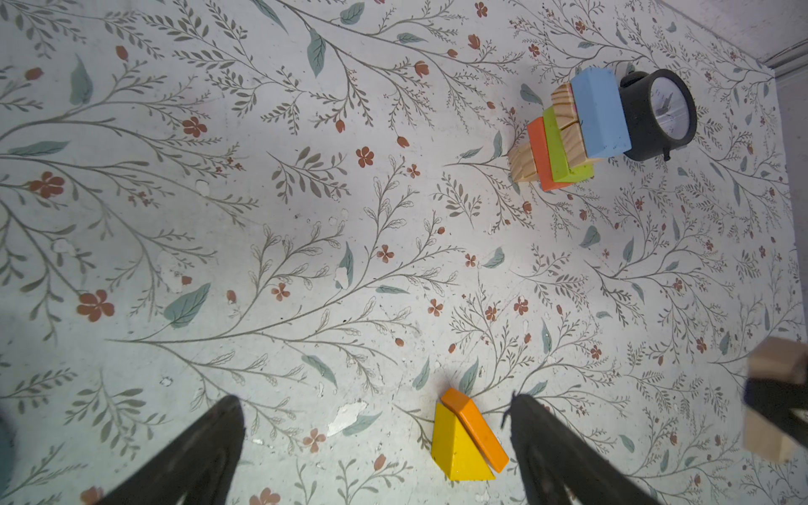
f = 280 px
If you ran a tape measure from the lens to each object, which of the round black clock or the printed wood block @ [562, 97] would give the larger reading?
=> The round black clock
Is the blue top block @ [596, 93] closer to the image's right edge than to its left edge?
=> Yes
